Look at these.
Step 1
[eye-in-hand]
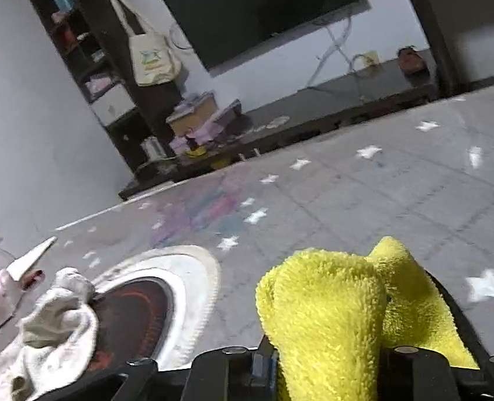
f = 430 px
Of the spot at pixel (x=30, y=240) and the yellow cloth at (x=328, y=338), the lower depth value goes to the yellow cloth at (x=328, y=338).
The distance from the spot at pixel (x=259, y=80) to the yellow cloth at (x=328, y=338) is 2.55 m.
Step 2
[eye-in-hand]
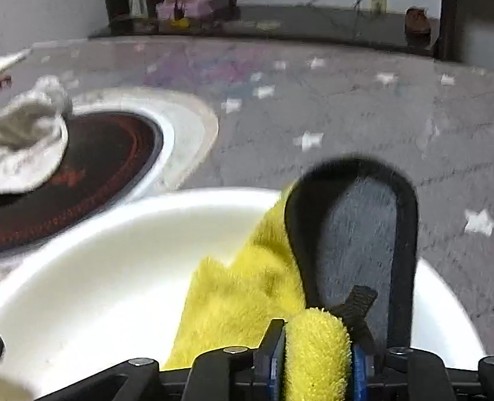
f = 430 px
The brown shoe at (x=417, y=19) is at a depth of 1.69 m.
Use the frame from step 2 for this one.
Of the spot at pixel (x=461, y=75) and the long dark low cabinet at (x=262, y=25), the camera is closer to the spot at pixel (x=461, y=75).
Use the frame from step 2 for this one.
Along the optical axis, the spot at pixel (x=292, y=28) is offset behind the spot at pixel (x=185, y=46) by 1.31 m.
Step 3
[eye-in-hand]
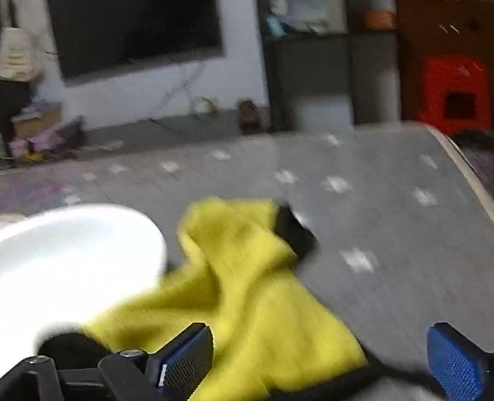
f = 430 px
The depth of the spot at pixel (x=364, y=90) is 2.15 m.
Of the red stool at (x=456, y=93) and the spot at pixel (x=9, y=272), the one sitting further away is the red stool at (x=456, y=93).
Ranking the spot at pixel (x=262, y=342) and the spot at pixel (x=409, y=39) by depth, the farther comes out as the spot at pixel (x=409, y=39).
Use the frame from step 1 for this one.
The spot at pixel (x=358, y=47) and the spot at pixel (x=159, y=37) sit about 1.20 m from each other.
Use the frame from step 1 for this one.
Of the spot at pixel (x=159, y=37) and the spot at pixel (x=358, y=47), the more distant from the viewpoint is the spot at pixel (x=159, y=37).
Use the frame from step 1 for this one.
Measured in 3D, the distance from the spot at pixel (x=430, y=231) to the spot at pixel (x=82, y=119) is 2.71 m.
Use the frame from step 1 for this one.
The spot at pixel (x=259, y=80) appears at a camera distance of 2.54 m.
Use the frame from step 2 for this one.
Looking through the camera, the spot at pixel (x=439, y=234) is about 0.24 m away.
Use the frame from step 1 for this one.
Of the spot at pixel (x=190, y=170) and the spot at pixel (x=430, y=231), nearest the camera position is the spot at pixel (x=430, y=231).
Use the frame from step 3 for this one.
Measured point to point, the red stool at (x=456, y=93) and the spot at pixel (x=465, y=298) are 1.92 m apart.
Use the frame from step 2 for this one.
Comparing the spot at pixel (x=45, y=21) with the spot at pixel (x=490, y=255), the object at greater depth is the spot at pixel (x=45, y=21).
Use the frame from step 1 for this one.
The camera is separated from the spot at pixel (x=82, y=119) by 2.65 m.
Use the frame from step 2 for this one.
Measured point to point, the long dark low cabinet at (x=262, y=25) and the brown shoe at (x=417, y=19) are 0.74 m apart.
